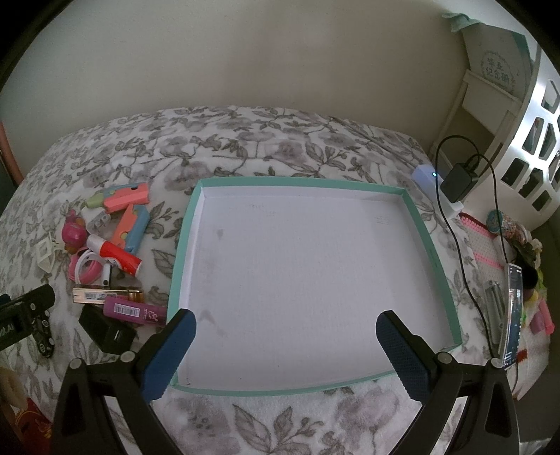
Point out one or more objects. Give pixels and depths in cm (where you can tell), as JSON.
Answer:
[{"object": "gold bar", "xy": [104, 293], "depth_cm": 15.2}, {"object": "magenta tube", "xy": [134, 311], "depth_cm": 15.6}, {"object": "teal-rimmed tray", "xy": [432, 246], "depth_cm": 22.8}, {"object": "phone", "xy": [513, 313]}, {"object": "black charger block", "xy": [107, 332], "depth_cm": 12.7}, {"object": "white lattice shelf", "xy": [527, 150]}]

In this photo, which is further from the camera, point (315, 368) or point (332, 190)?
point (332, 190)

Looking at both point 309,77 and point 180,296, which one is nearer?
point 180,296

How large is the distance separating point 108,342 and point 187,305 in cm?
9.0

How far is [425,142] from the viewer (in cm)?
51.4

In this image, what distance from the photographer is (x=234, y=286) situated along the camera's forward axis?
0.207m

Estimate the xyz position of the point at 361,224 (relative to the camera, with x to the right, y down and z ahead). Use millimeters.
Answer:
(105, -5, 268)

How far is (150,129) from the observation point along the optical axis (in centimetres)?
40.4

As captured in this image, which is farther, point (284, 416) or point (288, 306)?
point (288, 306)

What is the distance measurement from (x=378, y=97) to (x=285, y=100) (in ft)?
0.798

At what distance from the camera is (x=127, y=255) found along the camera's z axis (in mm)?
192

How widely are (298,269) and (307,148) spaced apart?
0.230 m

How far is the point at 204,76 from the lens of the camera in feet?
1.445

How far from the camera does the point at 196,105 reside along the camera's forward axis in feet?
1.636

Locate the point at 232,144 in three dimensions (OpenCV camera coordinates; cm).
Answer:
(-8.2, -14.7, 35.4)

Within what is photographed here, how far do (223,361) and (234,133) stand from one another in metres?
0.375

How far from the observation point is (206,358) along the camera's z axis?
162 mm

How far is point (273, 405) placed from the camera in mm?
141
